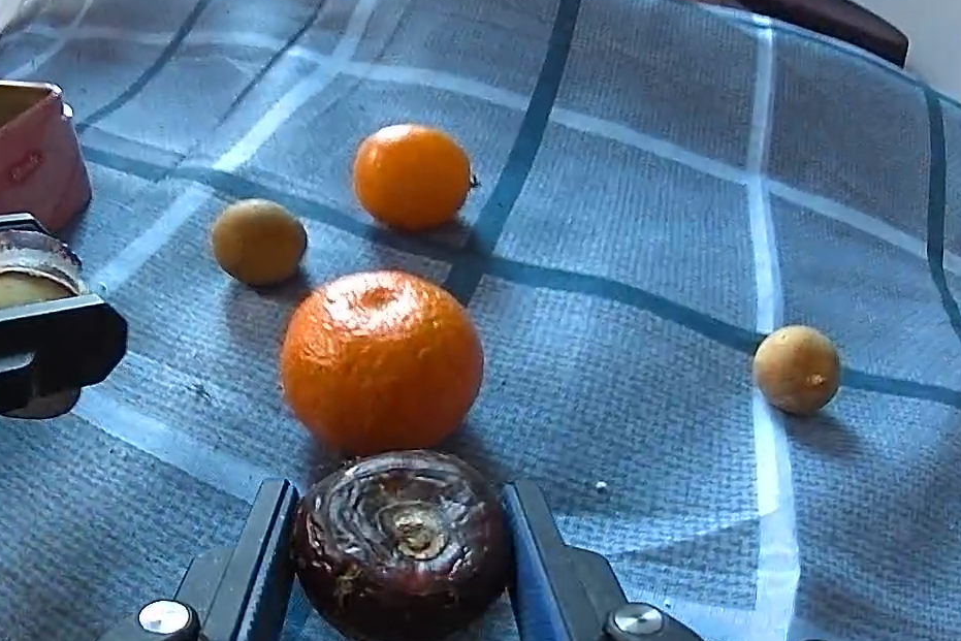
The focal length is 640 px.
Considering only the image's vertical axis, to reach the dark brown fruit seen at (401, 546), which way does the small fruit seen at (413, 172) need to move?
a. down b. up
a
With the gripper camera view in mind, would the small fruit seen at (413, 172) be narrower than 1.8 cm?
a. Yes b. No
b
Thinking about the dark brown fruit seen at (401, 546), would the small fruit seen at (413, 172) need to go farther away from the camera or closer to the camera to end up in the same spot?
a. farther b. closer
b
